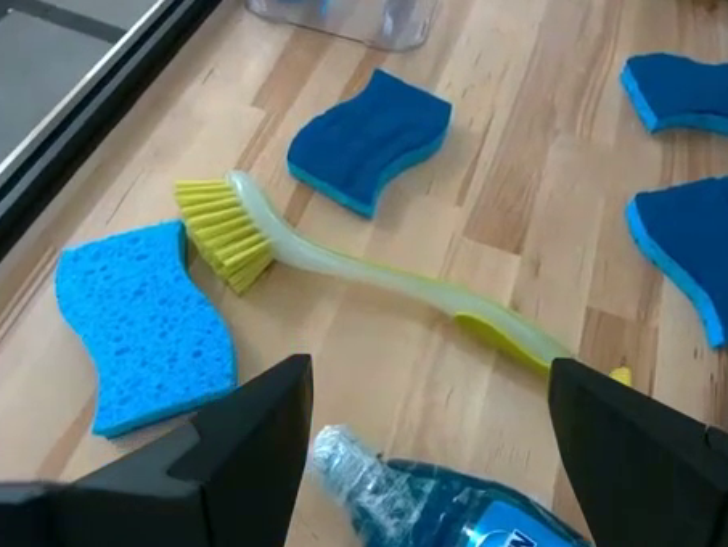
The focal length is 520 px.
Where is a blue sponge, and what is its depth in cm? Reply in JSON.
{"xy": [150, 327], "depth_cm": 26.1}
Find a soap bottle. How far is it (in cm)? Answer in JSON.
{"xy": [445, 525], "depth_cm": 21.0}
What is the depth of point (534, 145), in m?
0.37
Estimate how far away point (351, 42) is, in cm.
40.3
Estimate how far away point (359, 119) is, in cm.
34.4
